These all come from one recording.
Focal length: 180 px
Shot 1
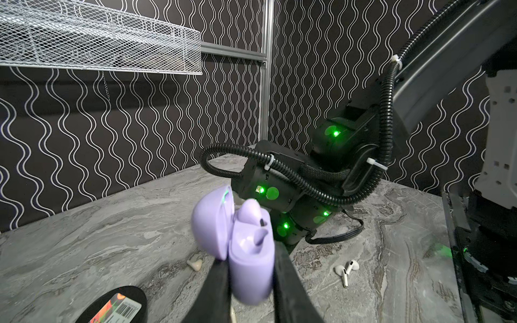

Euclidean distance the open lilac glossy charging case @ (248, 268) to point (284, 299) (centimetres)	1.5
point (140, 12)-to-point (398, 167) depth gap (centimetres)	13.4
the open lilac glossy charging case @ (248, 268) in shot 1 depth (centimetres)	6.5
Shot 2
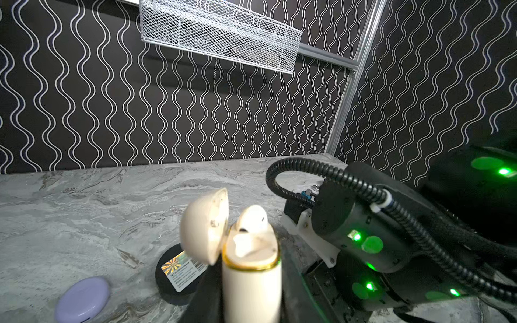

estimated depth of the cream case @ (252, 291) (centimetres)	5.9
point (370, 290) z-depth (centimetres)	17.9
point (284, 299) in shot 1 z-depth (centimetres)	5.5
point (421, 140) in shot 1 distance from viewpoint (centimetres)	57.7
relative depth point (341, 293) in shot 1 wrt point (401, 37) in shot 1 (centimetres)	-25.6
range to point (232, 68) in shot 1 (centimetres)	78.6
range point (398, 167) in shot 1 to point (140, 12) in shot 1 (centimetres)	93.3
